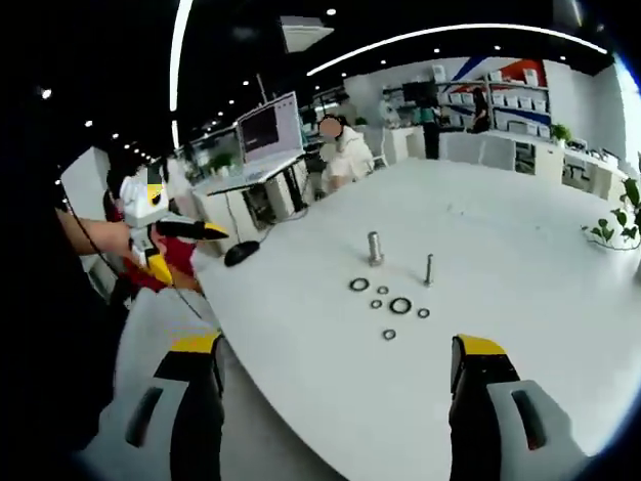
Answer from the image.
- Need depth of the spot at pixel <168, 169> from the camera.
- It's 277.3 centimetres away.
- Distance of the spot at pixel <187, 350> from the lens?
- Roughly 7.9 centimetres.
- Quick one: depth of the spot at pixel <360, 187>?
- 80.9 centimetres or so.
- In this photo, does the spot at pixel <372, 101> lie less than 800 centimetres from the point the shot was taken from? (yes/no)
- Yes.
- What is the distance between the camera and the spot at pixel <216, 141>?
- I'd estimate 366.6 centimetres.
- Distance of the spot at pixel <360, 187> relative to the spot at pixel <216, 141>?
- It comes to 403.5 centimetres.
